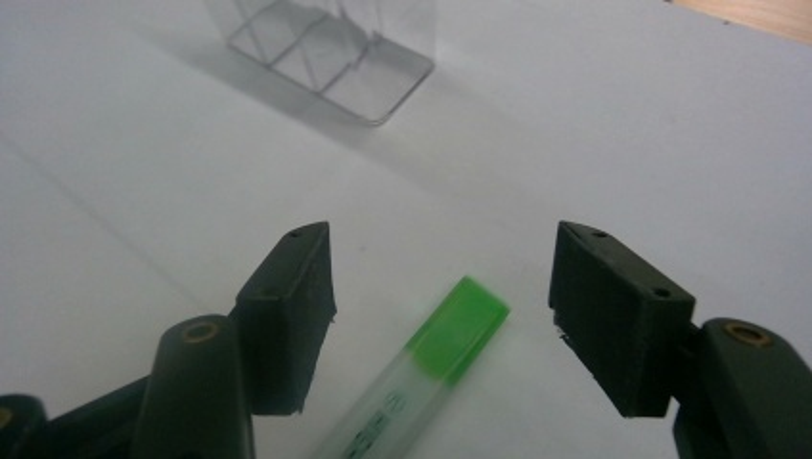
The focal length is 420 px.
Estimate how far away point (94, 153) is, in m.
0.235
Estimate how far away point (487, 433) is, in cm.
16.0
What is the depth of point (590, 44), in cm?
24.5
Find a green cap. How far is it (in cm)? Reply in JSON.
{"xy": [449, 339], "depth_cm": 16.3}
